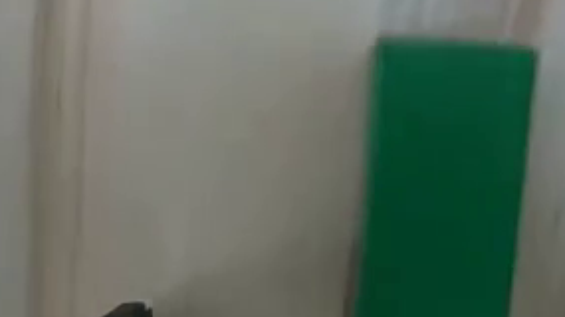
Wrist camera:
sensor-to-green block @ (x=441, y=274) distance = 9.6 cm
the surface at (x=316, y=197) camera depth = 10.9 cm
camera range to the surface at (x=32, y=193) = 11.2 cm
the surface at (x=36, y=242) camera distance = 11.2 cm
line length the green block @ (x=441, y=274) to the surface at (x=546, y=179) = 2.8 cm
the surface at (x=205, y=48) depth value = 10.9 cm
